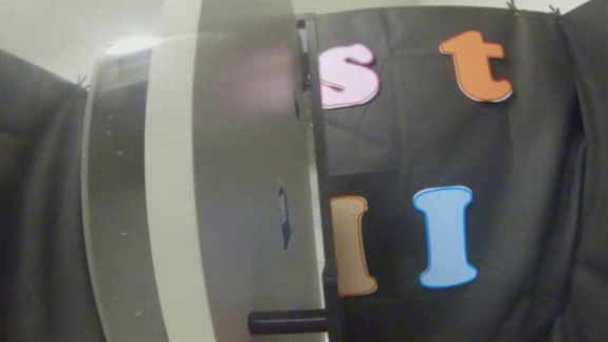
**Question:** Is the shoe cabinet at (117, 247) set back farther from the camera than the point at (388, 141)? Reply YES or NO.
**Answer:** NO.

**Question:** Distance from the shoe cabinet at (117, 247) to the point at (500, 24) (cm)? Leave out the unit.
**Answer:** 120.6

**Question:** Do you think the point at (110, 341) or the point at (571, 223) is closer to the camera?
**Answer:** point at (110, 341)

